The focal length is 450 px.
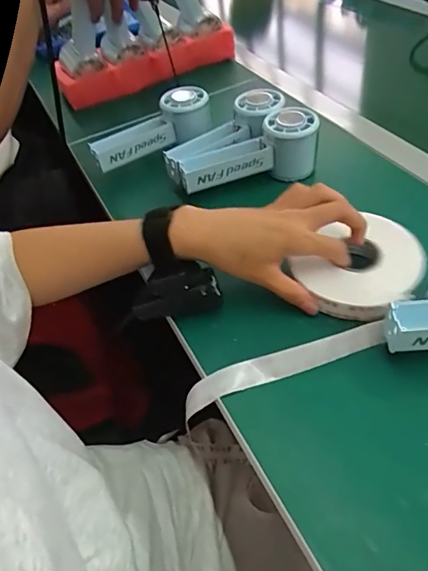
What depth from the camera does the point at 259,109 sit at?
1.596 ft

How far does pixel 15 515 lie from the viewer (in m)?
0.223

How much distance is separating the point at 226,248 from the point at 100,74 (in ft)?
1.464

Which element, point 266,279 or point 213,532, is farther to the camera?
point 213,532

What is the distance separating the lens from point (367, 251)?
0.395m

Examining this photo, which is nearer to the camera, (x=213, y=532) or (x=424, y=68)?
(x=213, y=532)

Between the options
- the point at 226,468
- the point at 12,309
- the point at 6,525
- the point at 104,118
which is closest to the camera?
the point at 6,525

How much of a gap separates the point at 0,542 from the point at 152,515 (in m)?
0.203

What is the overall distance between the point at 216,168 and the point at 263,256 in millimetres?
160

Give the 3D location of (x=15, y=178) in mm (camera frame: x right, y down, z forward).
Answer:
(-317, -170, 717)

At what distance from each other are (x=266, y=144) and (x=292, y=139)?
0.093 ft

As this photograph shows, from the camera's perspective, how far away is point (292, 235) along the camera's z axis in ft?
1.123

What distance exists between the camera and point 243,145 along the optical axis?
0.483 m

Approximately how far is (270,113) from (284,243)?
204 millimetres

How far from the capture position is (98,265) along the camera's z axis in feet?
1.302

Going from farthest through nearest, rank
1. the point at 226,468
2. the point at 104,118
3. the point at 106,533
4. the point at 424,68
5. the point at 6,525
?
the point at 424,68
the point at 104,118
the point at 226,468
the point at 106,533
the point at 6,525

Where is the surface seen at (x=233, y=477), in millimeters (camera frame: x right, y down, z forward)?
(20, 193, 451)

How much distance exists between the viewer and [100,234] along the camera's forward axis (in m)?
0.389

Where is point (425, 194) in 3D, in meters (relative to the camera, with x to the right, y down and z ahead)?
(0.220, -0.095, 0.467)

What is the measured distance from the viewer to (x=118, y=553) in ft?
1.101

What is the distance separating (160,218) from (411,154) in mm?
331

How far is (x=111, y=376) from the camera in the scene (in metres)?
1.056

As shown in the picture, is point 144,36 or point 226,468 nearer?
point 226,468
